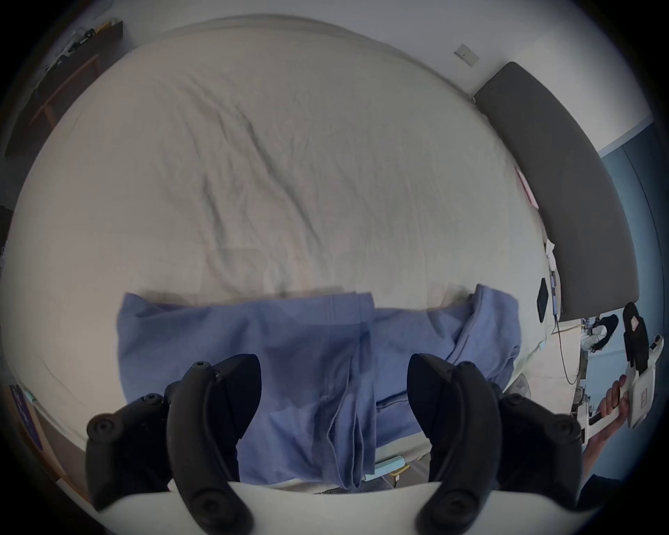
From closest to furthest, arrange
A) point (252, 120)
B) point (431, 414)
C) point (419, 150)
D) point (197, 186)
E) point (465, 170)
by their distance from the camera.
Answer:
point (431, 414), point (197, 186), point (252, 120), point (419, 150), point (465, 170)

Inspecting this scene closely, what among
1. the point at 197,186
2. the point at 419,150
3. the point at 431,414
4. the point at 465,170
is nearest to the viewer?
the point at 431,414

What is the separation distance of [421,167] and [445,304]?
8.50 inches

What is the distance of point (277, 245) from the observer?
17.0cm

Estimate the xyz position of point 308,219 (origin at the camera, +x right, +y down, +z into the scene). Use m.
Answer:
(-0.025, -0.046, 0.185)

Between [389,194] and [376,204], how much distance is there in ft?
0.095

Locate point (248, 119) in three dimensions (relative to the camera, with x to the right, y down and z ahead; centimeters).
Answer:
(-10.9, -18.8, 18.9)

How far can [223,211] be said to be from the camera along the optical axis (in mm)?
159

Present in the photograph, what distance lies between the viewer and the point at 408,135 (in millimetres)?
288

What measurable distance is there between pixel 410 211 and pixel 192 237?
24.6 centimetres

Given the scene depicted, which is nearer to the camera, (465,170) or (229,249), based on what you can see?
(229,249)

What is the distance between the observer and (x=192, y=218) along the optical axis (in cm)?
14.7

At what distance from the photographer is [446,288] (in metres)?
0.229

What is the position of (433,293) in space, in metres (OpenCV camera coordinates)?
(0.120, 0.030, 0.219)

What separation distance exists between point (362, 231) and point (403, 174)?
0.413 feet

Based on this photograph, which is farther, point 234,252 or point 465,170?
point 465,170

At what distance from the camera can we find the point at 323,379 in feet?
0.490

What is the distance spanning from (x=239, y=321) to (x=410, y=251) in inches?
7.58

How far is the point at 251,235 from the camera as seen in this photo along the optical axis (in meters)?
0.163

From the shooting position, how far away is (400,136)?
0.913ft

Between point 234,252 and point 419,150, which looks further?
point 419,150

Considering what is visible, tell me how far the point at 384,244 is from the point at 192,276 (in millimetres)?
190

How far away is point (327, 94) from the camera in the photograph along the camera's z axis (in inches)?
9.84
